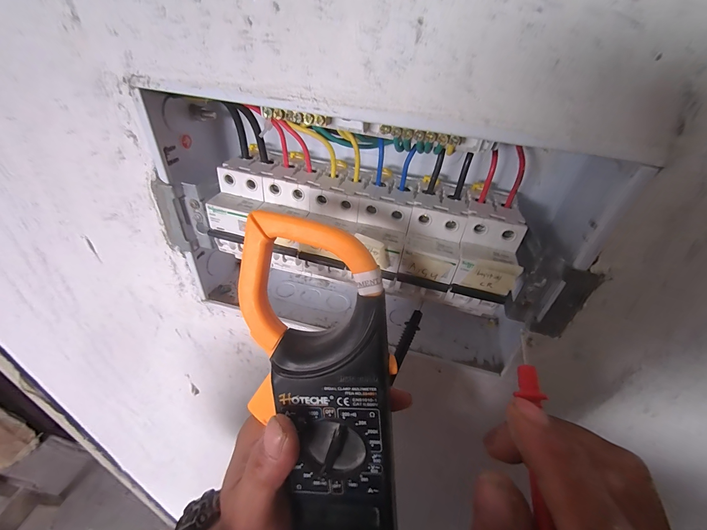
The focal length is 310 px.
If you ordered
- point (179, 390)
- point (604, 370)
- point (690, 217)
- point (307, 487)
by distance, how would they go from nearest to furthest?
point (690, 217)
point (307, 487)
point (604, 370)
point (179, 390)

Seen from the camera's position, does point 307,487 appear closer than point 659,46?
No

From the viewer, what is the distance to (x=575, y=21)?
121mm

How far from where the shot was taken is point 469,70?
0.138 metres

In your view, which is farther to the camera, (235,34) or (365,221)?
(365,221)

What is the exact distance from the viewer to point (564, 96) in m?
0.135

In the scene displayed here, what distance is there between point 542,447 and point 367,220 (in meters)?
0.154

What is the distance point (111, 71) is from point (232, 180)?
88 millimetres

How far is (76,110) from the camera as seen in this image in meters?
0.202

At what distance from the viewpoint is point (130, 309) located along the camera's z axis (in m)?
0.336

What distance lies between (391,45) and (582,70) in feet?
0.268

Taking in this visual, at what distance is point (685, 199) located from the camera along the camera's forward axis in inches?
5.81

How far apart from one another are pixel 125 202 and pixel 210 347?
179mm

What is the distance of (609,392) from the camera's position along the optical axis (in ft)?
0.752

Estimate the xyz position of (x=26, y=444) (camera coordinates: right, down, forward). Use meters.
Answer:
(-1.478, 0.812, 1.386)

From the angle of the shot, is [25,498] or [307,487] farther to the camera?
[25,498]

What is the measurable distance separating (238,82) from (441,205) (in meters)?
0.141

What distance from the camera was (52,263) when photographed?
0.319m

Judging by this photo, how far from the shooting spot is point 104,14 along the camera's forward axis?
16.3 centimetres

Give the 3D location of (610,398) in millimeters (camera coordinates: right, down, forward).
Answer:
(196, 102, 233)

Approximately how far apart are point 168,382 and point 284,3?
46.0cm

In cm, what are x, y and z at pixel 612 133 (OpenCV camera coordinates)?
(11.7, -5.9, 13.8)

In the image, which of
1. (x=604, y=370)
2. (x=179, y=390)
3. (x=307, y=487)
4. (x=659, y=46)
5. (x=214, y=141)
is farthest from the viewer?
(x=179, y=390)
